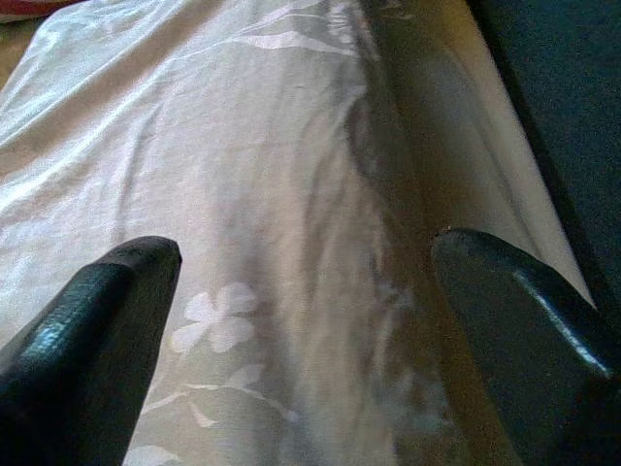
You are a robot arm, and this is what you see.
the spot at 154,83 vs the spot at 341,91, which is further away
The spot at 154,83

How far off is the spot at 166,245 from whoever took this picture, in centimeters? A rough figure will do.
10 centimetres

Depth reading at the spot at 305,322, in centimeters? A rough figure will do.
18 centimetres

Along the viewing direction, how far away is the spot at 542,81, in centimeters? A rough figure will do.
34 centimetres

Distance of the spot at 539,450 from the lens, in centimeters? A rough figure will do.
7 centimetres

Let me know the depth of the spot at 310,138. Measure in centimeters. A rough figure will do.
24 centimetres

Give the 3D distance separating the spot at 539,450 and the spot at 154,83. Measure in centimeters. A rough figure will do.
33 centimetres

